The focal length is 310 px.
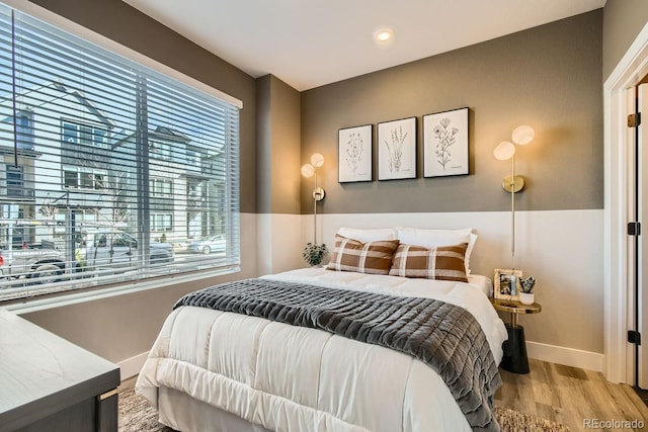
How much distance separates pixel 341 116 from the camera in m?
3.54

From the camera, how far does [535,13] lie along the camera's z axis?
2.42 meters

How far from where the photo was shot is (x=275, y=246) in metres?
3.41

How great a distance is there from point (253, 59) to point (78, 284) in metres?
2.45

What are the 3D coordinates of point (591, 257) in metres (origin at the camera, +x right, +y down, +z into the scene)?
(2.07, 0.32, 2.39)

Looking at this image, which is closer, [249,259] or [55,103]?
[55,103]

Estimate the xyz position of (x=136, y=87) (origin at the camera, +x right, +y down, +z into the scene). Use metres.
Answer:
(-1.45, -0.99, 2.39)

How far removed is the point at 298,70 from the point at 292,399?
308cm

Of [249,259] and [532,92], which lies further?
[249,259]

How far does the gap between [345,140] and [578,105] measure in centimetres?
205

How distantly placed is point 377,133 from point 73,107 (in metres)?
2.57

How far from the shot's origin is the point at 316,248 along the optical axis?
3471 mm

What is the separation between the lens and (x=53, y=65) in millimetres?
1941

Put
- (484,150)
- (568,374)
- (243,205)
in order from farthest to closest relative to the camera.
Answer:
(243,205), (484,150), (568,374)

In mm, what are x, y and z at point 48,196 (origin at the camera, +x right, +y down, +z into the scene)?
(-1708, -119, 1913)

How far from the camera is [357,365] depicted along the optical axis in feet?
3.92

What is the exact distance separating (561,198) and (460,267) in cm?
104

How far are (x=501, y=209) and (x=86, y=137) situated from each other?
3.26 meters

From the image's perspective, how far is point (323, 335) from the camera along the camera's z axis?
1.34m

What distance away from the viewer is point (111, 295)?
218 centimetres

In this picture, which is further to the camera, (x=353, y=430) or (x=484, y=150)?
(x=484, y=150)

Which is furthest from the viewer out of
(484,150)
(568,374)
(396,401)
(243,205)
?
(243,205)

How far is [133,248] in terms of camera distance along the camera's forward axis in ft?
7.73
